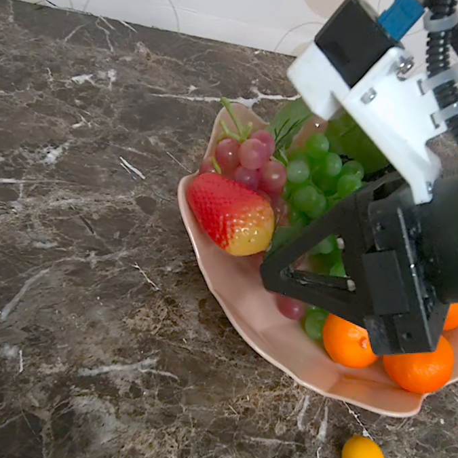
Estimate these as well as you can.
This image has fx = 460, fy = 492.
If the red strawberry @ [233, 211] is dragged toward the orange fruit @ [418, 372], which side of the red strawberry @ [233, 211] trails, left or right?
Left.
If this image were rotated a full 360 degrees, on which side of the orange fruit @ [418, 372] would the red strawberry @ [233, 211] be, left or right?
Left.
